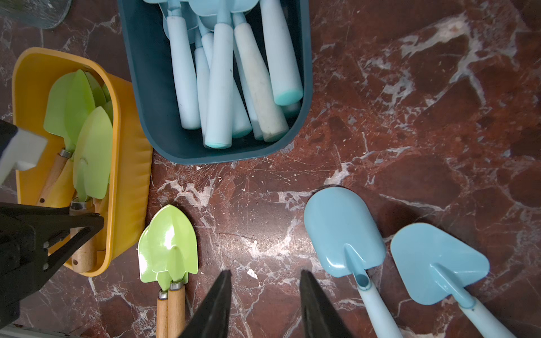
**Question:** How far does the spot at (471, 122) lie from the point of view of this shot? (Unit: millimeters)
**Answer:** Around 172 mm.

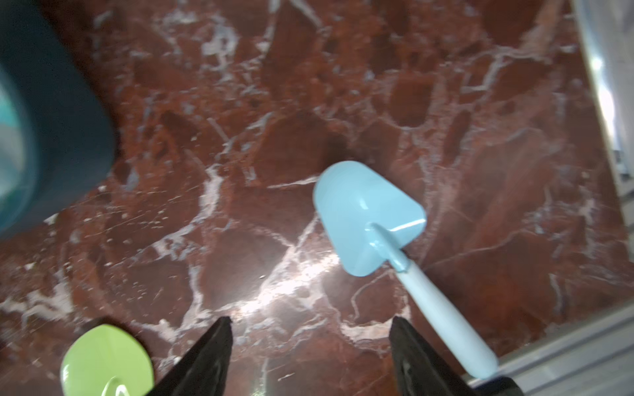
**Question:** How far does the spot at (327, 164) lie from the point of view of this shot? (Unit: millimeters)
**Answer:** Around 172 mm.

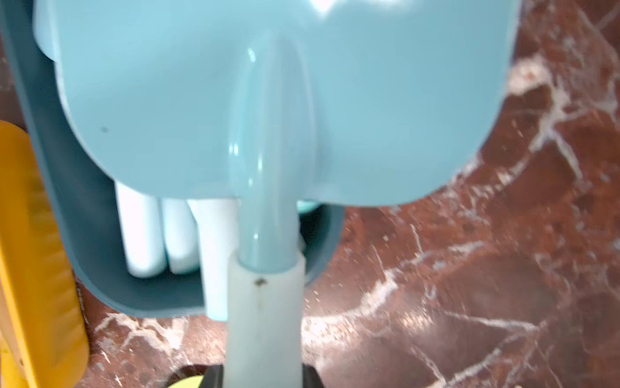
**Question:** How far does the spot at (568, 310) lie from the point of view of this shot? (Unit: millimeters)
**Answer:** Around 226 mm.

